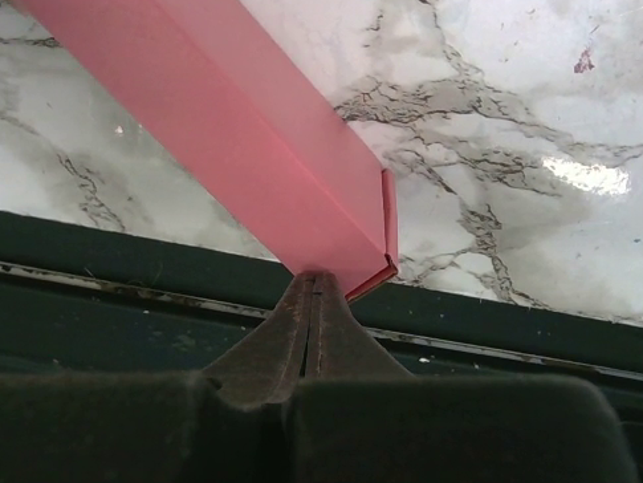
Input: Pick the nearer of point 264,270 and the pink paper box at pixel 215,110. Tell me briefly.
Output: The pink paper box at pixel 215,110 is nearer.
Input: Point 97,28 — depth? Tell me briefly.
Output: About 12.1 centimeters.
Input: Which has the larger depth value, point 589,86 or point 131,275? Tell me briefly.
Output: Point 131,275, I'd say.
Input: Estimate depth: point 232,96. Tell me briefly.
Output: Somewhere near 12.7 centimeters.
